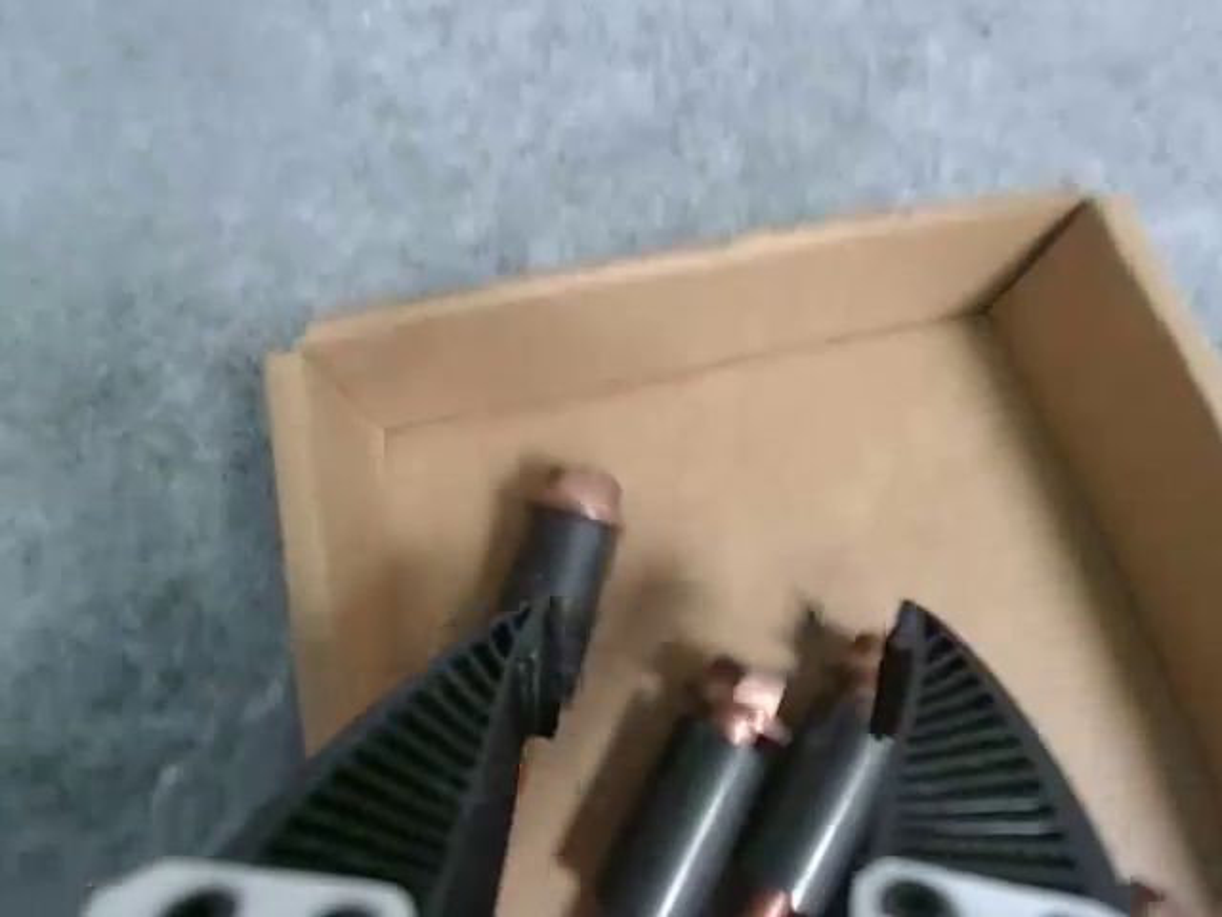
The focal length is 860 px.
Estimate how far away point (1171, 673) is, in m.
0.163
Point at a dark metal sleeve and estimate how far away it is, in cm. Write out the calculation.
Position in the image: (673, 851)
Opposite edges: (635, 809), (730, 850)
Size in pixels = √((730 - 635)² + (850 - 809)²) = 103 px
Actual size ≈ 1.7 cm
Distance from the camera = focal length × actual size / size in pixels = 860 × 1.7 / 103 = 14.2 cm
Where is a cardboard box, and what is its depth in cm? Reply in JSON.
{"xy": [951, 409], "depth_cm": 18.6}
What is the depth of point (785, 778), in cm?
14.6
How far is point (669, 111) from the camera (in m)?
0.219
